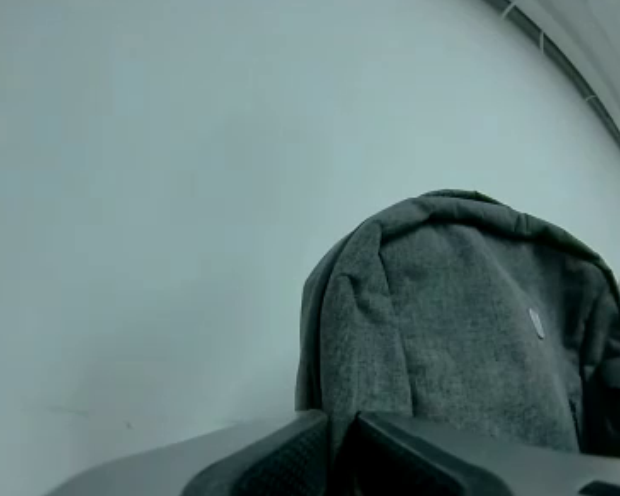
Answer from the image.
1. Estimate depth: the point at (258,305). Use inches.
15.0
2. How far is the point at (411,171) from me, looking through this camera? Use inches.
20.2
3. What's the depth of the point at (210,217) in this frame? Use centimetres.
39.5
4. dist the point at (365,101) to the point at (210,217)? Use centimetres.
40.5
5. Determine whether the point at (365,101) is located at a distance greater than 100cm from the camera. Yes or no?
No
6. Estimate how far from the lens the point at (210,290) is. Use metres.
0.371
